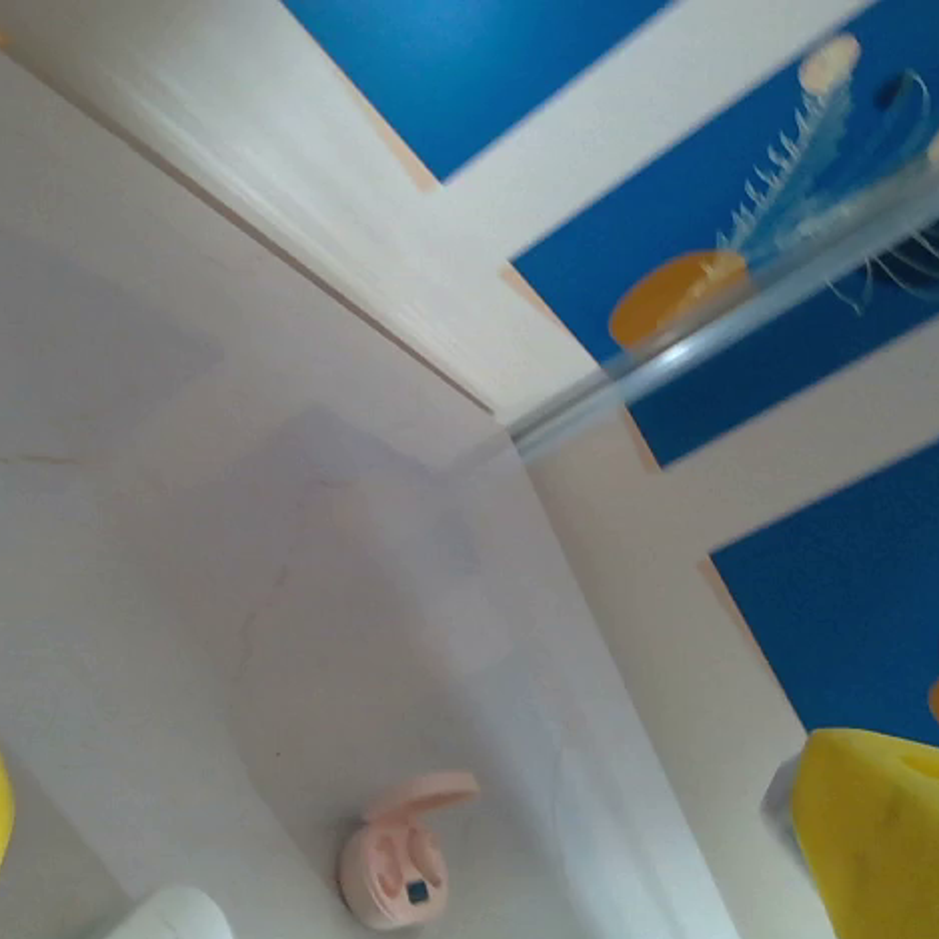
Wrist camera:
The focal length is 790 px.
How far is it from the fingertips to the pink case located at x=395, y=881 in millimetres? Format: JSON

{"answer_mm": 254}

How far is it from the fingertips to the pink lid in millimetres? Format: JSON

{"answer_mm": 244}

